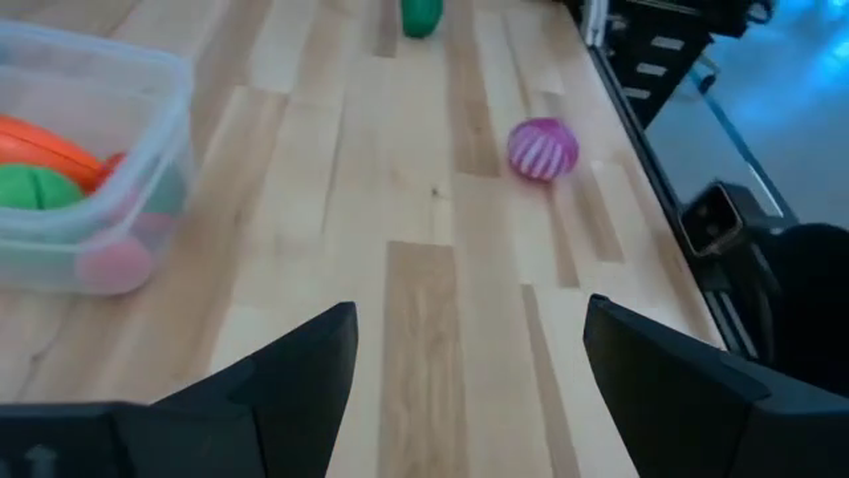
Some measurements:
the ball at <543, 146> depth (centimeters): 32.8
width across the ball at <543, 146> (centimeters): 5.6
